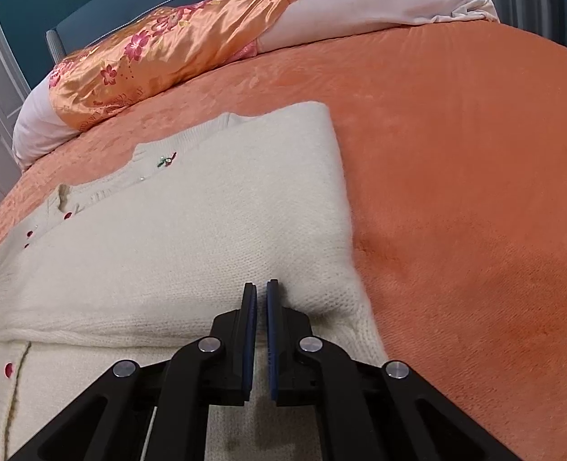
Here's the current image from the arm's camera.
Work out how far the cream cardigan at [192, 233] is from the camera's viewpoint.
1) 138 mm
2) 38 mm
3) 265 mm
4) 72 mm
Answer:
1
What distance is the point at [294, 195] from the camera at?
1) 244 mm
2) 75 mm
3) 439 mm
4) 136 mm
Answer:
4
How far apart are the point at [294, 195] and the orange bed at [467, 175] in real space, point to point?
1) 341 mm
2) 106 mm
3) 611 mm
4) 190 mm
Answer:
2
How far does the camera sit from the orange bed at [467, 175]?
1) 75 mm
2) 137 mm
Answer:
2
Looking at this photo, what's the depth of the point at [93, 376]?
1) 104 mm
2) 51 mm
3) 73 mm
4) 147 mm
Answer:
1
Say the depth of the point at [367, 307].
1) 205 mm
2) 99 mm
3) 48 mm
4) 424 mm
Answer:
2
